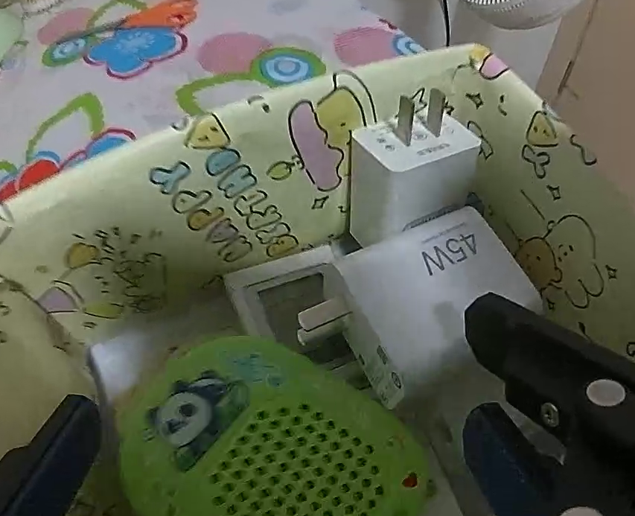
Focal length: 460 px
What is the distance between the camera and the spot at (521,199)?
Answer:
The camera is 15 cm from the spot at (521,199).
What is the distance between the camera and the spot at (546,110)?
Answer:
The camera is 13 cm from the spot at (546,110).
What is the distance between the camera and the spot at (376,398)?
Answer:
The camera is 14 cm from the spot at (376,398).
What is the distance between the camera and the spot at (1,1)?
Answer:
The camera is 37 cm from the spot at (1,1).
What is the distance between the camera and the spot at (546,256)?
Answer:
The camera is 15 cm from the spot at (546,256).
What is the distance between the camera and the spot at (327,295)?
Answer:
The camera is 15 cm from the spot at (327,295).
